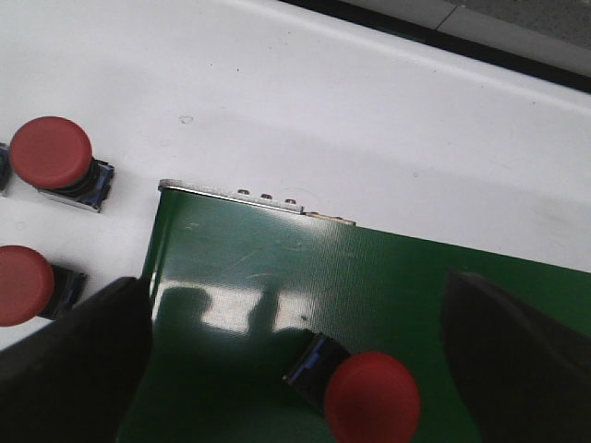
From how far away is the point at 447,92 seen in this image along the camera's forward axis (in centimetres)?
37.9

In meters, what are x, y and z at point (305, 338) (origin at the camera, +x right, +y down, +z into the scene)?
(0.005, 0.074, 0.244)

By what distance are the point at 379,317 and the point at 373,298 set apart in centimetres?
1.1

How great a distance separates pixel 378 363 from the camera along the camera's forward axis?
19.9 centimetres

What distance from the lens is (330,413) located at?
19.2 cm

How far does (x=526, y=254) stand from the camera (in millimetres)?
362

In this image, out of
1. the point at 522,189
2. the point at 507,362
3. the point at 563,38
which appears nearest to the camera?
the point at 507,362

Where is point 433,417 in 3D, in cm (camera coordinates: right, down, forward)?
(7.5, 11.9, 25.0)

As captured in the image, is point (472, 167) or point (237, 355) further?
point (472, 167)

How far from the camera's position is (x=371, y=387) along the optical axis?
0.194m

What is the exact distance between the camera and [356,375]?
7.70 inches

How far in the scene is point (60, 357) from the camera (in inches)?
2.84

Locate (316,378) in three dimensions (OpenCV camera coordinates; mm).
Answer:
(10, 91, 233)

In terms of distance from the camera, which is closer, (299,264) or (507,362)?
(507,362)

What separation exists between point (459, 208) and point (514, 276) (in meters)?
0.090

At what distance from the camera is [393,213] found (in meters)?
0.344

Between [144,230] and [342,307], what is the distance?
0.464 feet

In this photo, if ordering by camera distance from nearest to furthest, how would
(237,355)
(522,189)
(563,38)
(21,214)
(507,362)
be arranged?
(507,362)
(237,355)
(21,214)
(563,38)
(522,189)

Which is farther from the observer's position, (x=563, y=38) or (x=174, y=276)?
(x=563, y=38)

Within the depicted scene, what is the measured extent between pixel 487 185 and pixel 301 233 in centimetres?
19.2

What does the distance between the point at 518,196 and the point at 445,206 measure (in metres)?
0.067

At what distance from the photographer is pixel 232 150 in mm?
327

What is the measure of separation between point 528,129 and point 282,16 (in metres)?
0.228
